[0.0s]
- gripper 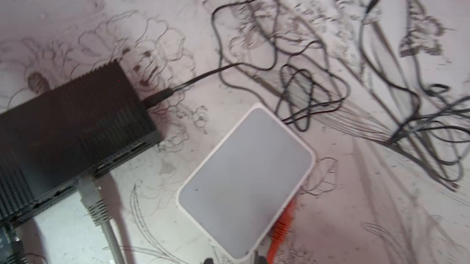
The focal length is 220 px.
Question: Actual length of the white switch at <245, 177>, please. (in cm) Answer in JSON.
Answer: {"answer_cm": 10.4}

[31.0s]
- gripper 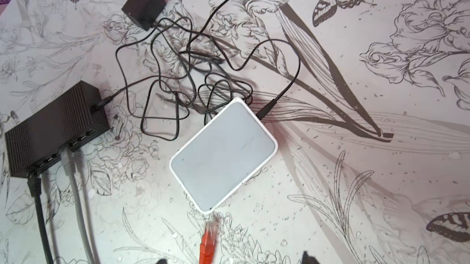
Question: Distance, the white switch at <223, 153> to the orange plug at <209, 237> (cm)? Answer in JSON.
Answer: {"answer_cm": 8.3}

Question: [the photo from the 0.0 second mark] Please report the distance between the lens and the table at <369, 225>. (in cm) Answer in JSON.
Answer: {"answer_cm": 20.2}

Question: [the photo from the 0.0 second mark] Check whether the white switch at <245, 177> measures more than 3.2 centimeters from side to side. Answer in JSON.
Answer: {"answer": true}

